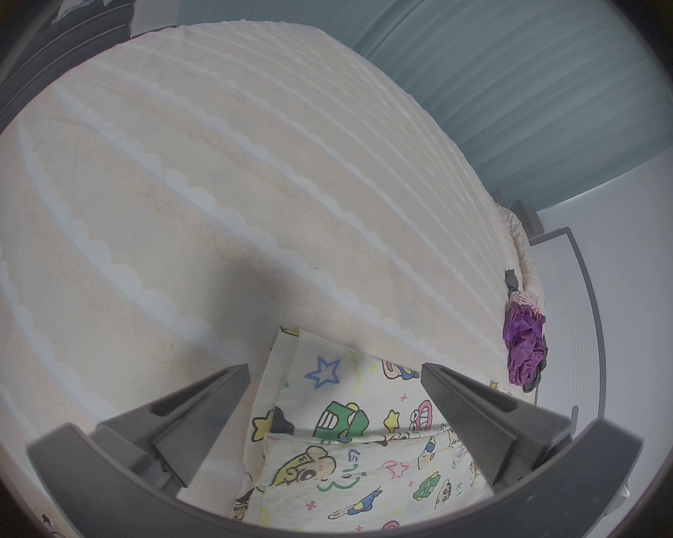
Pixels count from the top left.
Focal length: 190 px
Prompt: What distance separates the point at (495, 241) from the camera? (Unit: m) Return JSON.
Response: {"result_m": 0.588}

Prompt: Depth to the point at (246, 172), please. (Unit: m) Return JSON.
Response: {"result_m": 0.145}

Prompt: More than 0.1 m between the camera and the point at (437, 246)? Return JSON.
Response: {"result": true}

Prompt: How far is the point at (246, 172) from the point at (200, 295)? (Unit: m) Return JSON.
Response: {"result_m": 0.108}

